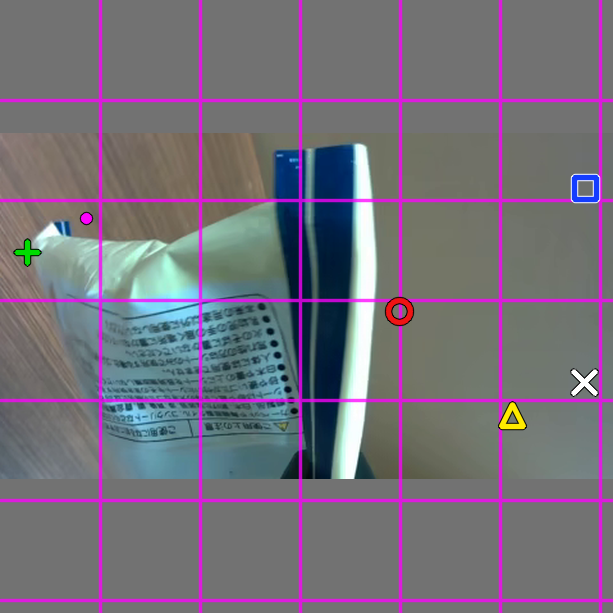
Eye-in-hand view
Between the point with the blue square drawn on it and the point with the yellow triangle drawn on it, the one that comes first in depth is the point with the blue square drawn on it.
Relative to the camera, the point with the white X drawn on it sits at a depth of 0.56 m.
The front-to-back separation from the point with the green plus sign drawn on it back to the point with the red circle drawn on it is 0.29 m.
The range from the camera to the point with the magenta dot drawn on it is 0.41 m.
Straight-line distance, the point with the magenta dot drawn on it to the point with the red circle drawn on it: 0.45 m.
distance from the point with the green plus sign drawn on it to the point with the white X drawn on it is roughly 0.68 m
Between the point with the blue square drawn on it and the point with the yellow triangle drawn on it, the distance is 0.37 m.
